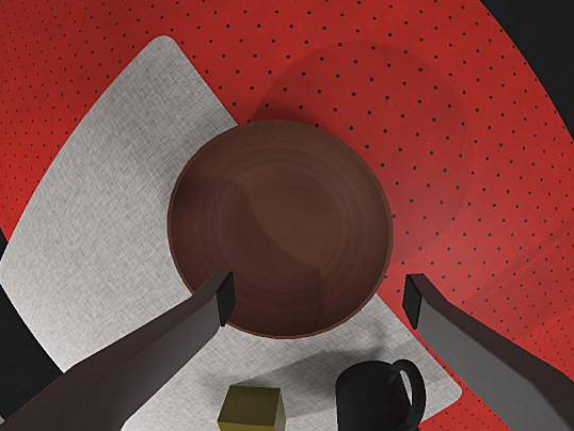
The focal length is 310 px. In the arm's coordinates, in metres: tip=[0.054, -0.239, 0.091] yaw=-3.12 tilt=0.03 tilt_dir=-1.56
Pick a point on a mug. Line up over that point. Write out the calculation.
Mug: pixel (379, 398)
Where the gripper would land: (319, 237)
Error right in the image ~ 0.048 m
Error up in the image ~ -0.125 m
Image right, in the arm's axes = (cos(yaw), sin(yaw)) = (cos(-3.12), sin(-3.12)) = (-1.000, -0.022)
Image up, in the arm's axes = (-sin(yaw), cos(yaw)) = (0.022, -1.000)
Move = error right * image right + error up * image up = 0.048 * (-1.000, -0.022) + (-0.125) * (0.022, -1.000) = (-0.051, 0.124) m
Goal = tip + move = (0.054, -0.239) + (-0.051, 0.124) = (0.003, -0.115) m
Distance to move = sqrt((-0.051)**2 + 0.124**2) = 0.134 m
Lined up before the move (within 0.02 m)? 0.134 >= 0.02, so no
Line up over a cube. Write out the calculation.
Cube: pixel (252, 411)
Where the gripper would land: (319, 237)
Error right in the image ~ -0.060 m
Error up in the image ~ -0.165 m
Image right, in the arm's axes = (cos(yaw), sin(yaw)) = (cos(-3.12), sin(-3.12)) = (-1.000, -0.022)
Image up, in the arm's axes = (-sin(yaw), cos(yaw)) = (0.022, -1.000)
Move = error right * image right + error up * image up = -0.060 * (-1.000, -0.022) + (-0.165) * (0.022, -1.000) = (0.056, 0.166) m
Goal = tip + move = (0.054, -0.239) + (0.056, 0.166) = (0.110, -0.073) m
Distance to move = sqrt(0.056**2 + 0.166**2) = 0.175 m
Lined up before the move (within 0.02 m)? 0.175 >= 0.02, so no
